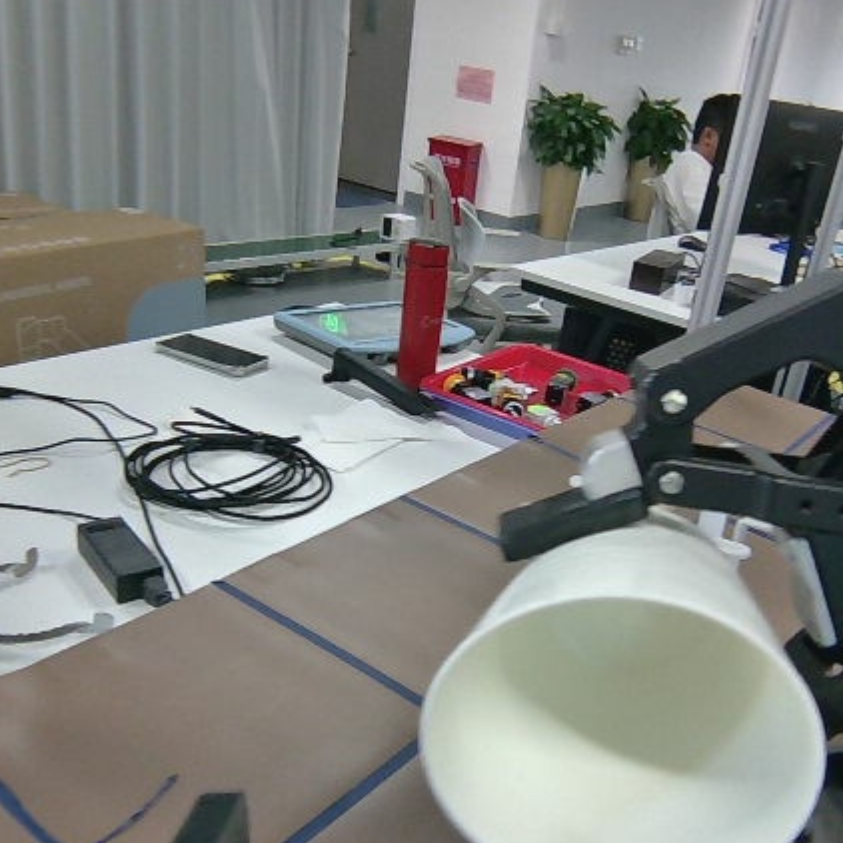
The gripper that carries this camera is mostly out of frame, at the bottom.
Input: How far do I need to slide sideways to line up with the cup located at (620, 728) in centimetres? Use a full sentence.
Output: The off-center distance of the cup located at (620, 728) from the gripper centerline is 2.4 centimetres to the right.
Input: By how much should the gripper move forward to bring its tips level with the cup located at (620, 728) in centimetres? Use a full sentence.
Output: The approach depth from the fingertips to the cup located at (620, 728) is about 6.4 centimetres.
